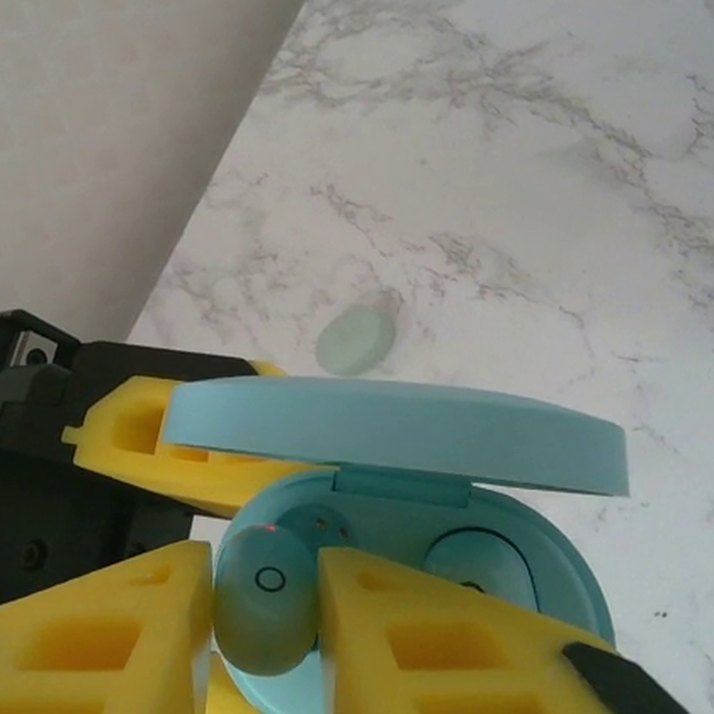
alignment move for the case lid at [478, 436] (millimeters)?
Right by 24 millimetres, up by 29 millimetres.
